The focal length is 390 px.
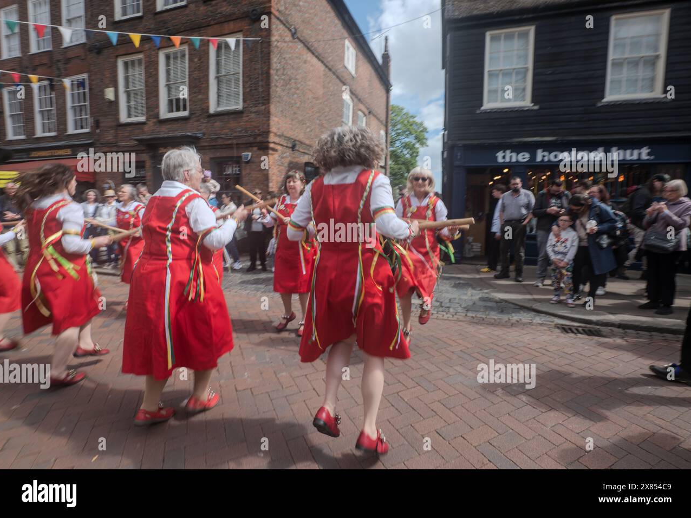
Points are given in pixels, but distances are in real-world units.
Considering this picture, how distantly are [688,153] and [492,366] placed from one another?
9091 millimetres

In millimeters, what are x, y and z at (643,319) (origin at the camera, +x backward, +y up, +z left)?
(-5102, -803, -3942)

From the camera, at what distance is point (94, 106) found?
47.2 feet

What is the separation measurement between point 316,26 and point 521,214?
11.0 m

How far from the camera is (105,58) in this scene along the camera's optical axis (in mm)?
13885

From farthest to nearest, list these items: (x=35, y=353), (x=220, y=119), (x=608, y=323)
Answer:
(x=220, y=119) > (x=608, y=323) > (x=35, y=353)

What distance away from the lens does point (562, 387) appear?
3.25 metres

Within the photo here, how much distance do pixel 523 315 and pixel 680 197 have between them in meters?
2.71

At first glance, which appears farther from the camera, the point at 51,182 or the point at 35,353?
the point at 35,353

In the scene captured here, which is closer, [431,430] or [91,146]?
[431,430]

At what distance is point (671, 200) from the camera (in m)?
5.41

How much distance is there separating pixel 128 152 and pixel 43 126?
5622 millimetres

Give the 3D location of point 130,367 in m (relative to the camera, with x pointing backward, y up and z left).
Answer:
(-2.51, -0.70, 1.39)

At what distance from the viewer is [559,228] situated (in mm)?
6065

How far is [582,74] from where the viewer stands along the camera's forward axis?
374 inches

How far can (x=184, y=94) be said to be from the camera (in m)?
12.7

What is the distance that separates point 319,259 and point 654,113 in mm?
10628

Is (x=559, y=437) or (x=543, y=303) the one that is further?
(x=543, y=303)

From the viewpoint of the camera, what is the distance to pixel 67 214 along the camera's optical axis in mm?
3043

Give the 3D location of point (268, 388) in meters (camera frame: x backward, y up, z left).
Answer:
(-3.23, -1.08, 0.64)

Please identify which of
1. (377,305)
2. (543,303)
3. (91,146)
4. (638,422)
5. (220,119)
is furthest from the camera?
(91,146)

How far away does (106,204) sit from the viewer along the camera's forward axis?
8.58 m

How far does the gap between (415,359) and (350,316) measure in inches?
69.0
